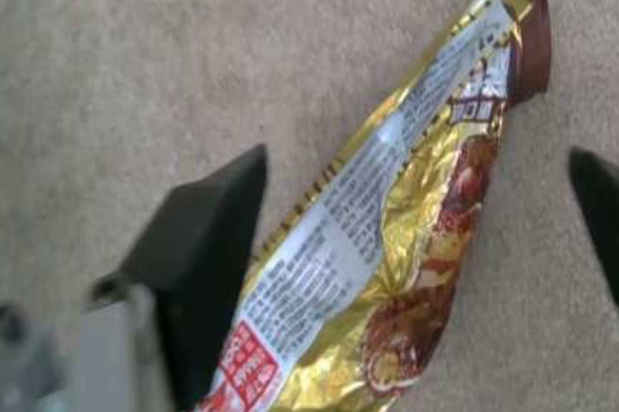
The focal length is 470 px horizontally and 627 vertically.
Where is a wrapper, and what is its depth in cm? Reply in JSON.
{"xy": [377, 244], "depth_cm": 18.8}
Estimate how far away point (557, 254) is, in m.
0.205
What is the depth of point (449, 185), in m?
0.184
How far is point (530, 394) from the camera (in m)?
0.197
